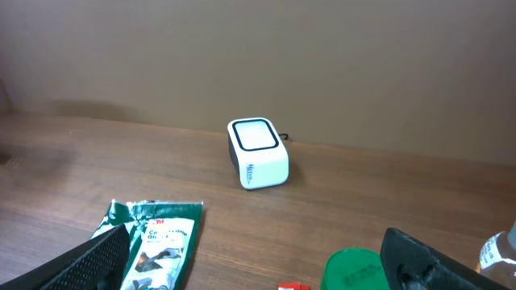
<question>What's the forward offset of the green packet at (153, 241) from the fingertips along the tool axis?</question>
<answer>17.3 cm</answer>
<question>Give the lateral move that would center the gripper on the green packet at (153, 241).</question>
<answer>left by 12.8 cm</answer>
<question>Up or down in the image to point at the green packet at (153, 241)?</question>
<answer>down</answer>
